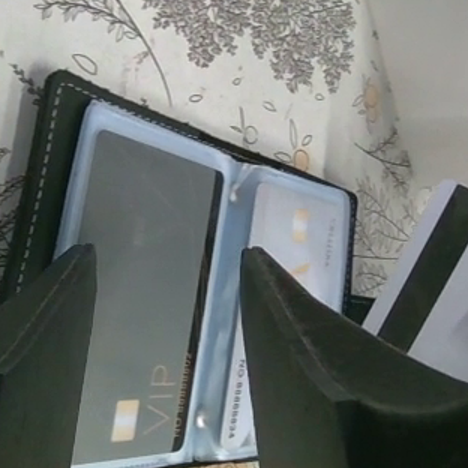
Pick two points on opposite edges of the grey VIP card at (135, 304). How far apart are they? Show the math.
Actual size ≈ 8.4 cm
Endpoints: (112, 459), (158, 150)
Size in the image = √((158 - 112)² + (459 - 150)²) = 312 px
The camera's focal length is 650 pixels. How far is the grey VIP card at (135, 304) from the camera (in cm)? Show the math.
Depth = focal length · actual size / size in the image = 650 · 8.4 / 312 = 17.5 cm
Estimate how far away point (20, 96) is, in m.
0.163
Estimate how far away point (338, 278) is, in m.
0.249
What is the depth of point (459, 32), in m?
0.256
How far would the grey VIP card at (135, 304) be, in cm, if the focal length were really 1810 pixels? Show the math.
Depth = focal length · actual size / size in the image = 1810 · 8.4 / 312 = 48.7 cm
